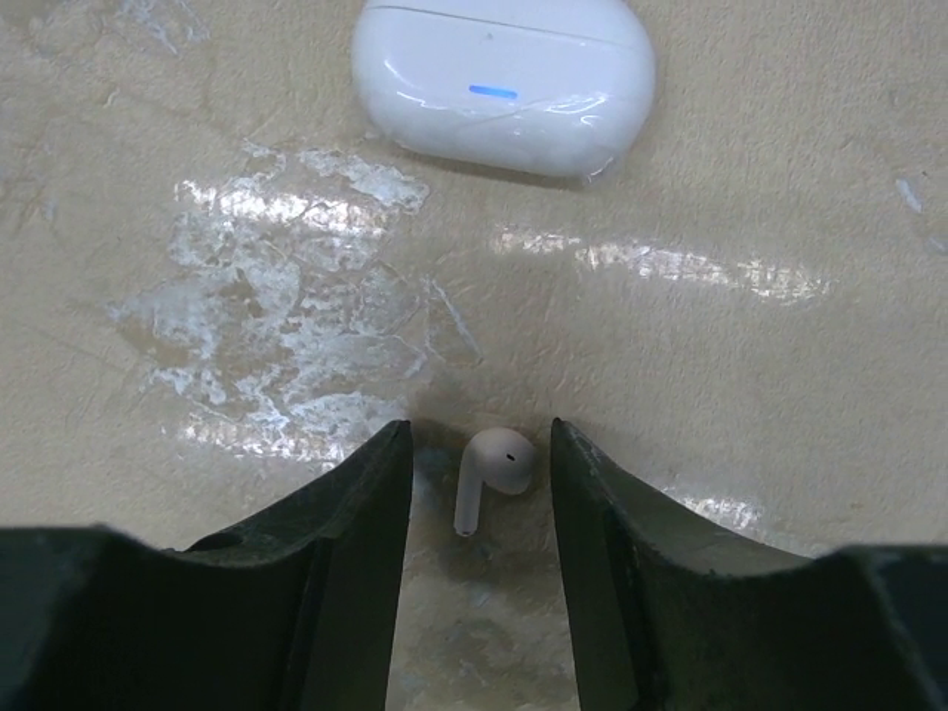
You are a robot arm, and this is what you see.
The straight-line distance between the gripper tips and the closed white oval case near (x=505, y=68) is 84 millimeters.
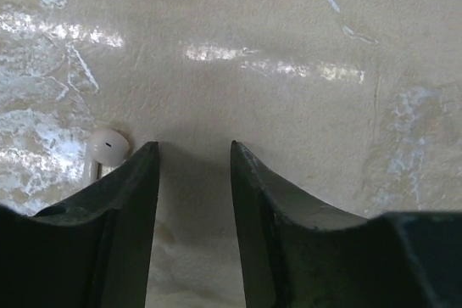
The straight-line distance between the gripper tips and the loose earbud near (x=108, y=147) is 40 millimeters.
